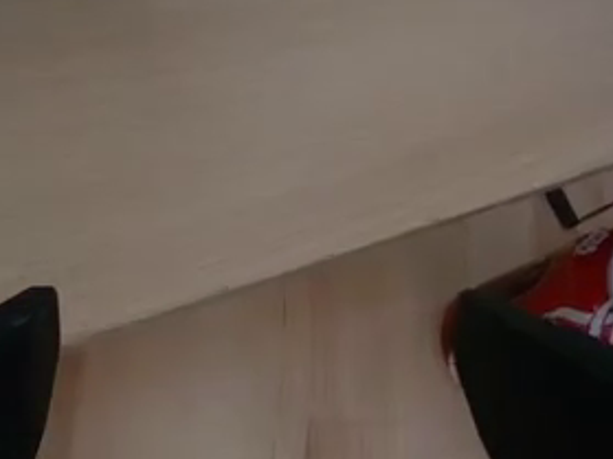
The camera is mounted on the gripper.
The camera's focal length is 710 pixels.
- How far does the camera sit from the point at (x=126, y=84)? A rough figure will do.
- Approx. 218 mm.
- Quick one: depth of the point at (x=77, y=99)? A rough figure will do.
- Approx. 210 mm.
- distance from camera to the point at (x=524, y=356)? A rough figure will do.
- Approx. 93 mm.
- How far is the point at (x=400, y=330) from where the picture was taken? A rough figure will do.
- Approx. 384 mm.
